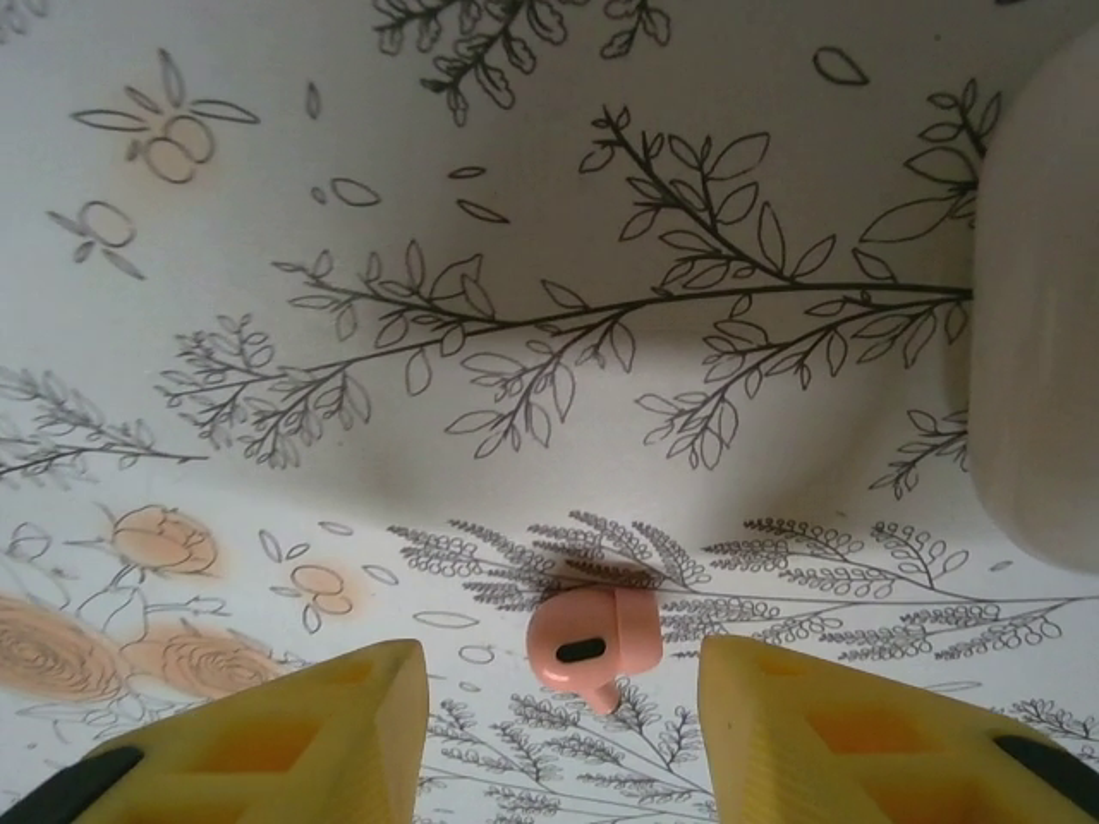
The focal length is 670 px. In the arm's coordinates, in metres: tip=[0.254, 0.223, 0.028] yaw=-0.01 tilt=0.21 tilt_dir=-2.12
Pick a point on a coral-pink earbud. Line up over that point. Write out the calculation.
Coral-pink earbud: pixel (593, 639)
Where the gripper would land: (569, 601)
Error right in the picture ≈ 0.004 m
Error up in the picture ≈ -0.004 m
Picture right, in the arm's axes = (cos(yaw), sin(yaw)) = (cos(-0.01), sin(-0.01)) = (1.000, -0.010)
Picture up, in the arm's axes = (-sin(yaw), cos(yaw)) = (0.010, 1.000)
Move = error right * picture right + error up * picture up = 0.004 * (1.000, -0.010) + (-0.004) * (0.010, 1.000) = (0.004, -0.004) m
Goal = tip + move = (0.254, 0.223) + (0.004, -0.004) = (0.258, 0.219) m
Distance to move = sqrt(0.004^2 + (-0.004)^2) = 0.006 m
Already lined up (within 0.02 m)? 0.006 < 0.02, so yes
